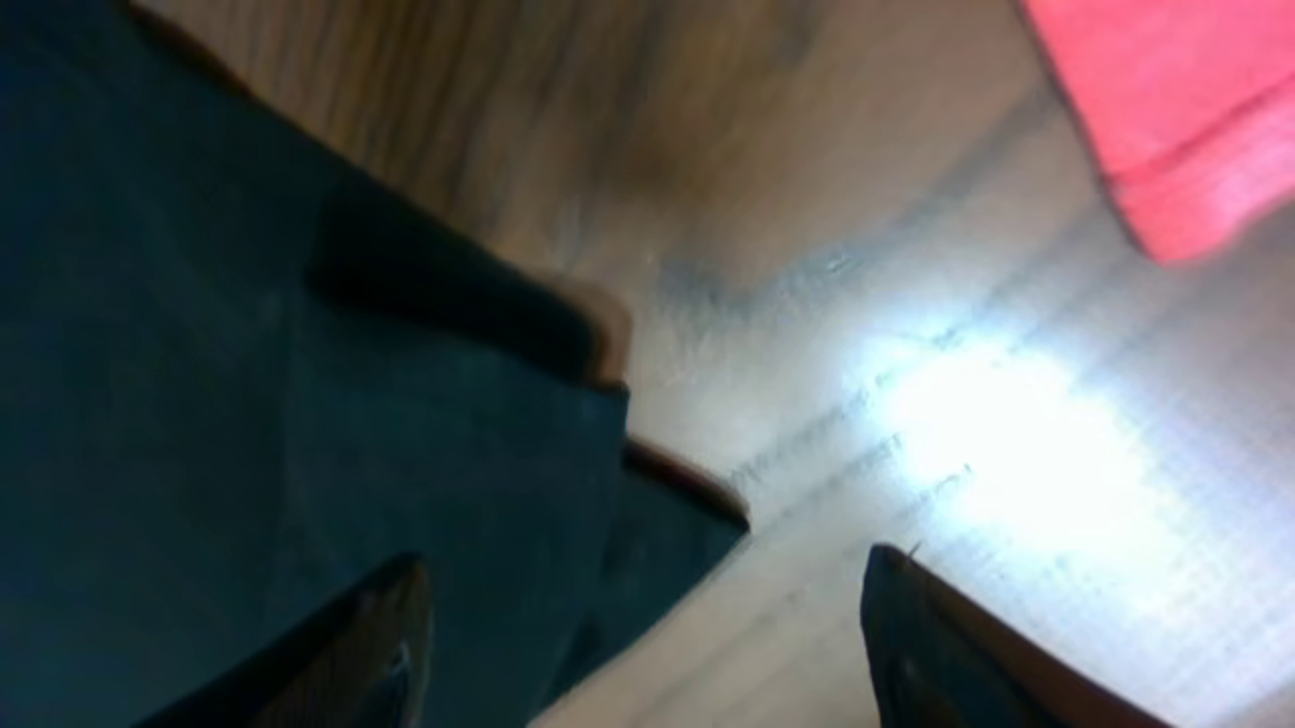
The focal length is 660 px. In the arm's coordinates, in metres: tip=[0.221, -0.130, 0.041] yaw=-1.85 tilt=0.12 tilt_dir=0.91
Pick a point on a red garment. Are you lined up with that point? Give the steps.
Red garment: pixel (1176, 67)
Going straight down, the gripper lands at: (670, 418)
Gap right in the picture: about 0.083 m
Gap up in the picture: about 0.073 m
Picture right, in the arm's axes = (cos(yaw), sin(yaw)) = (cos(-1.85), sin(-1.85)) = (-0.276, -0.961)
Picture up, in the arm's axes = (-sin(yaw), cos(yaw)) = (0.961, -0.276)
Move = gap right * picture right + gap up * picture up = 0.083 * (-0.276, -0.961) + 0.073 * (0.961, -0.276) = (0.047, -0.100) m
Goal = tip + move = (0.221, -0.130) + (0.047, -0.100) = (0.268, -0.230) m
Distance to move = sqrt(0.047^2 + (-0.100)^2) = 0.110 m
Lined up (within 0.02 m)? 0.110 >= 0.02, so no
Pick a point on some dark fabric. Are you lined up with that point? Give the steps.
Dark fabric: pixel (298, 407)
Going straight down, the gripper lands at: (670, 418)
Gap right in the picture: about -0.088 m
Gap up in the picture: about -0.001 m
Picture right, in the arm's axes = (cos(yaw), sin(yaw)) = (cos(-1.85), sin(-1.85)) = (-0.276, -0.961)
Picture up, in the arm's axes = (-sin(yaw), cos(yaw)) = (0.961, -0.276)
Move = gap right * picture right + gap up * picture up = -0.088 * (-0.276, -0.961) + (-0.001) * (0.961, -0.276) = (0.023, 0.085) m
Goal = tip + move = (0.221, -0.130) + (0.023, 0.085) = (0.244, -0.045) m
Distance to move = sqrt(0.023^2 + 0.085^2) = 0.088 m
Lined up (within 0.02 m)? 0.088 >= 0.02, so no
